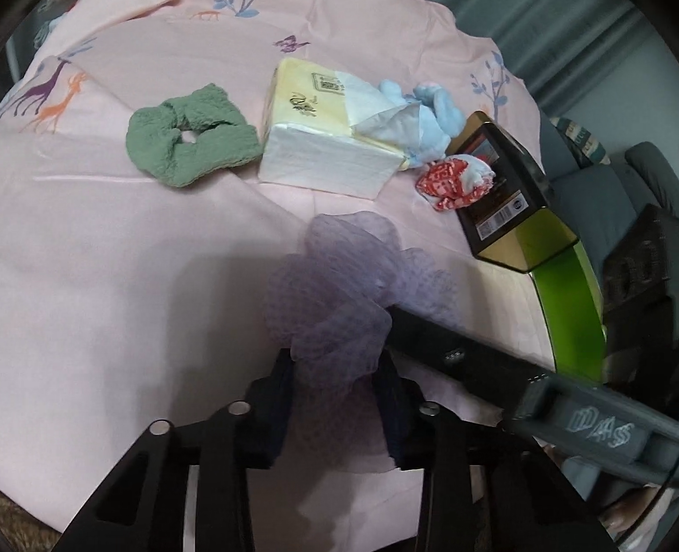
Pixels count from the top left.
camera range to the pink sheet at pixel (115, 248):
0.102 m
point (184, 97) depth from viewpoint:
0.138 m
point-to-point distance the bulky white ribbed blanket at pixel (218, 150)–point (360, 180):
not visible
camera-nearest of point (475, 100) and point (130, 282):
point (130, 282)
